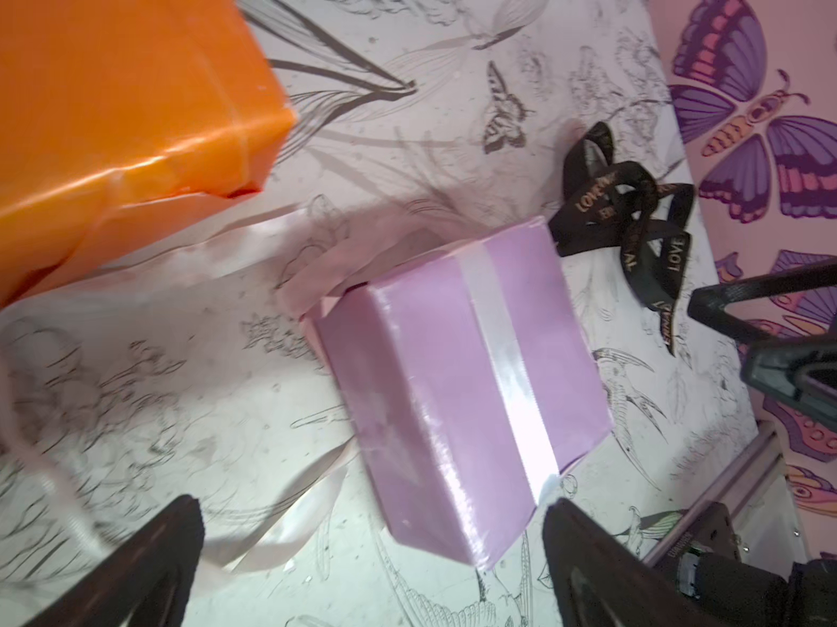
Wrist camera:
How much should the end effector move right or left, up or down, and forward or back to get to the box at (436, 339) in centimeters?
2.8 right, 0.5 up, 7.9 forward
